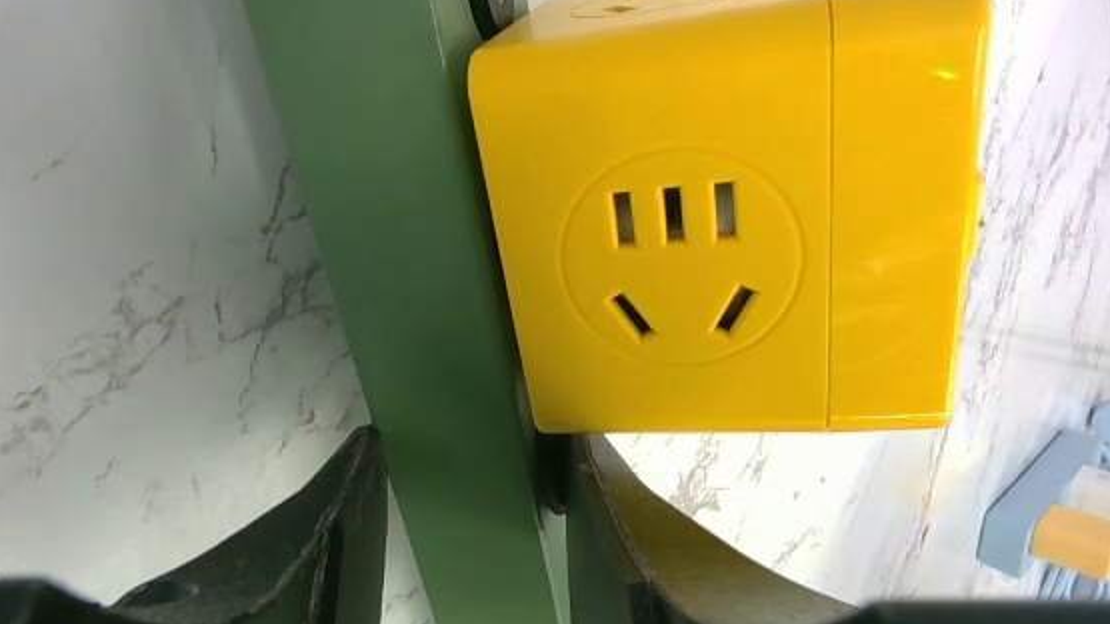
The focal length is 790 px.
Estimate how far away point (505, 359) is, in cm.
12.3
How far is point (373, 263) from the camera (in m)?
0.12
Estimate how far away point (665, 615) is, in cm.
6.7
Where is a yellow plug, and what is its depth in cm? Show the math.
Pixel: (729, 155)
Opposite edges: (489, 190), (977, 185)
Apparent size = √((977 - 489)² + (190 - 185)²) = 488 px
Physical size ≈ 5.8 cm
Distance = focal length · physical size / apparent size = 790 · 5.8 / 488 = 9.4 cm
